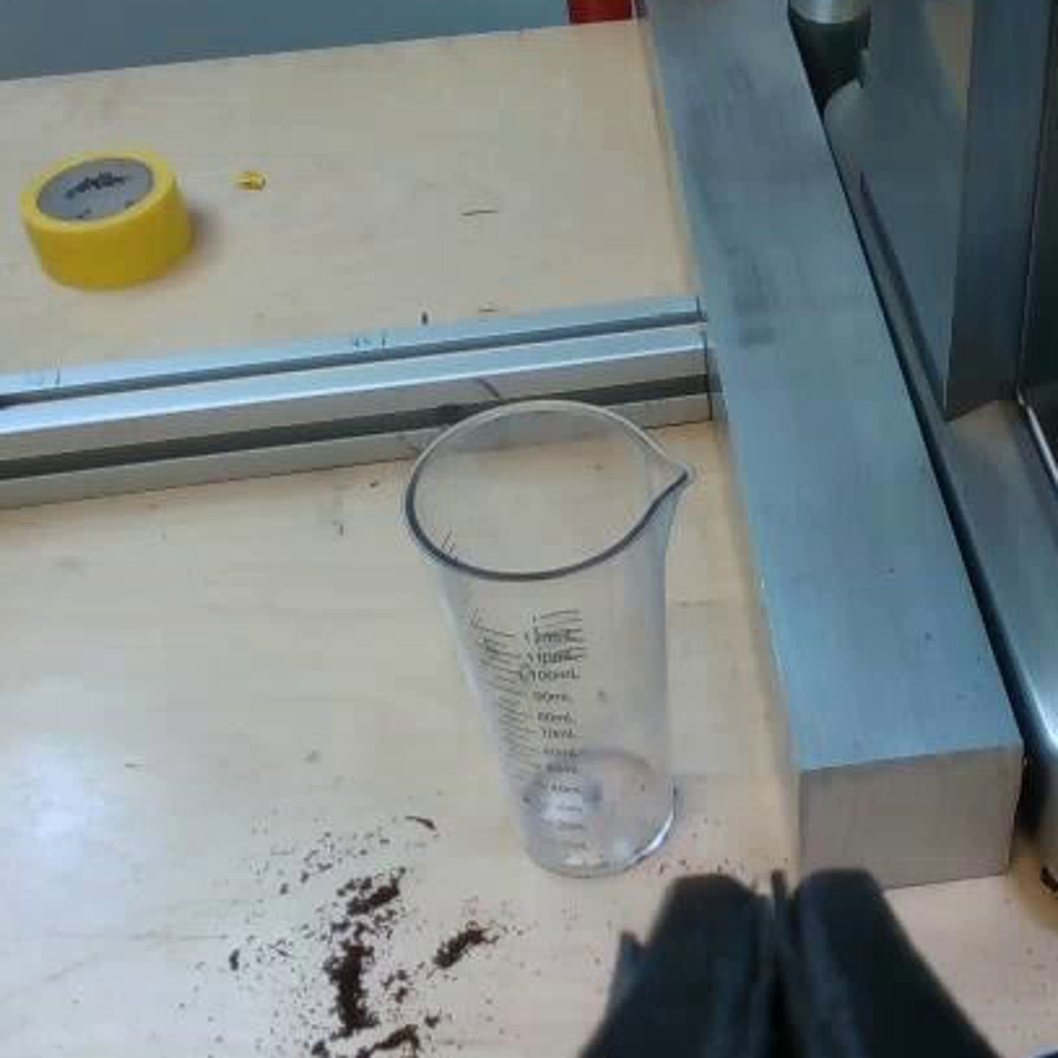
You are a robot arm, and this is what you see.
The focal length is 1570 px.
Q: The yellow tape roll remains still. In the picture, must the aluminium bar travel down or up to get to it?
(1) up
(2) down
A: 1
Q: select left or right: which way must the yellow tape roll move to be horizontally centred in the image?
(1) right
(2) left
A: 1
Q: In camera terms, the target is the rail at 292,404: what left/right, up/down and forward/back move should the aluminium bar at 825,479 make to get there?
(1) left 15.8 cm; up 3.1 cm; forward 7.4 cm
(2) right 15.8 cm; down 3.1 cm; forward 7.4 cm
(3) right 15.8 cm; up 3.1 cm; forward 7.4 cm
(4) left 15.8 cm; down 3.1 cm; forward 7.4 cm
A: 1
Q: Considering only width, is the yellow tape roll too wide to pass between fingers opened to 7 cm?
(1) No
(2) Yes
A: 1
